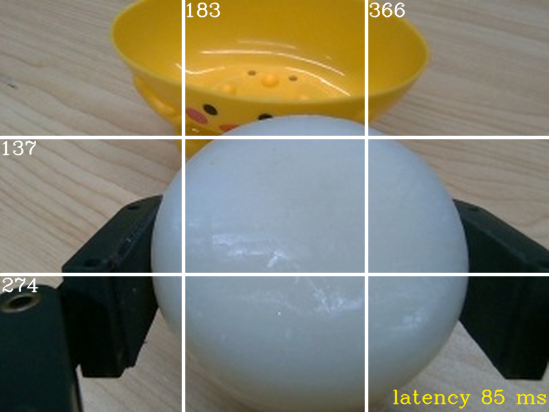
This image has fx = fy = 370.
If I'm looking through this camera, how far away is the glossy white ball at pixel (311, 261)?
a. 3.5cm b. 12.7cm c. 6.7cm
c
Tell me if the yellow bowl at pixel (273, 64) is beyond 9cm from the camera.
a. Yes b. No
a
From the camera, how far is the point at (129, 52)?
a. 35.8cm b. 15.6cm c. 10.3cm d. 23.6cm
b
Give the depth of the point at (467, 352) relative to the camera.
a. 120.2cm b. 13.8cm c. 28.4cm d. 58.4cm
b
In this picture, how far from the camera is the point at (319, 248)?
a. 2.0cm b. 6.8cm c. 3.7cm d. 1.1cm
b
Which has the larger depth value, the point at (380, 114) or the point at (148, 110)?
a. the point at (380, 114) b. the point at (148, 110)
b
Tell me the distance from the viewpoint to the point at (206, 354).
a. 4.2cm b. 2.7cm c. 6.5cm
c
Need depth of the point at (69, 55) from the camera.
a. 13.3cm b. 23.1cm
b
